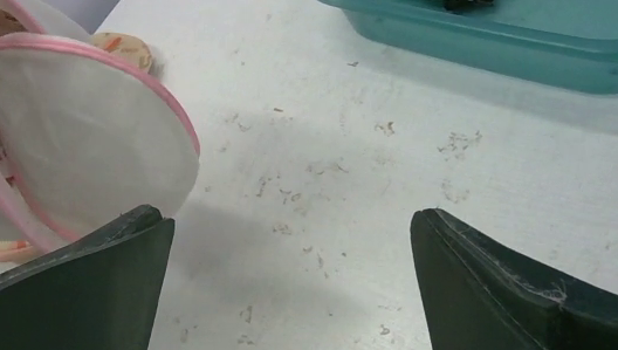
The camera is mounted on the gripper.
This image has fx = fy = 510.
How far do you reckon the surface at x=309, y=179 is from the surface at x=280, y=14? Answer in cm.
24.8
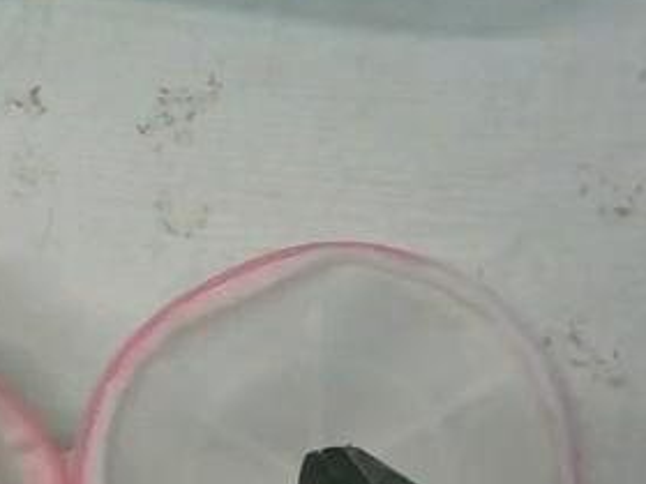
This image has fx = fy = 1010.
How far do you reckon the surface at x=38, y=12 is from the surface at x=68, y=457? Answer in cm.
20.7
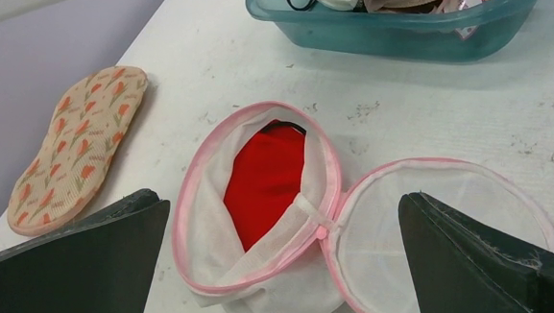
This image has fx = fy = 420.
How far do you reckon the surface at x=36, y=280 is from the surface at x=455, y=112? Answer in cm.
39.7
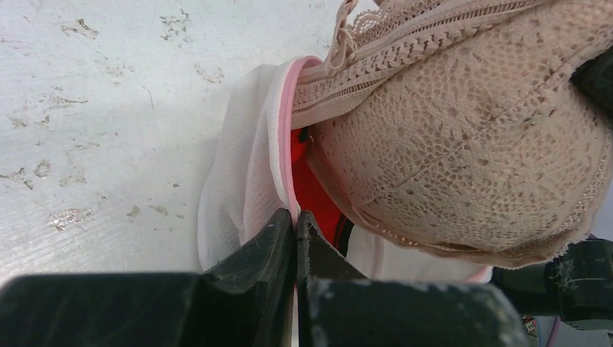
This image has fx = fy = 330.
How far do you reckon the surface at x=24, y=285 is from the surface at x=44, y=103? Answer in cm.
22.6
